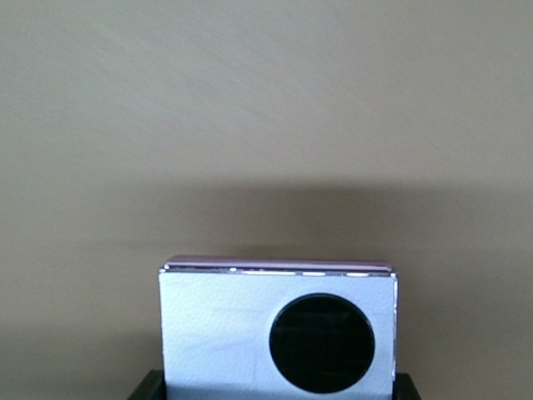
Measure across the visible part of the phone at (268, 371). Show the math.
Physical size ≈ 7.0 cm
Opposite edges: (166, 371), (394, 371)
Size in the image = 394 − 166 = 228 px
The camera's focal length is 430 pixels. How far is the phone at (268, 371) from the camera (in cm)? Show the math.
Depth = focal length × physical size ÷ size in the image = 430 × 7.0 ÷ 228 = 13.2 cm
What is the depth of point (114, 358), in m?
0.21
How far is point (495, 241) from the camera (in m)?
0.21
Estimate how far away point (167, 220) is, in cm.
19.8
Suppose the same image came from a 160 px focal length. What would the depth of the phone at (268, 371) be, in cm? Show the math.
Depth = focal length × physical size ÷ size in the image = 160 × 7.0 ÷ 228 = 4.9 cm
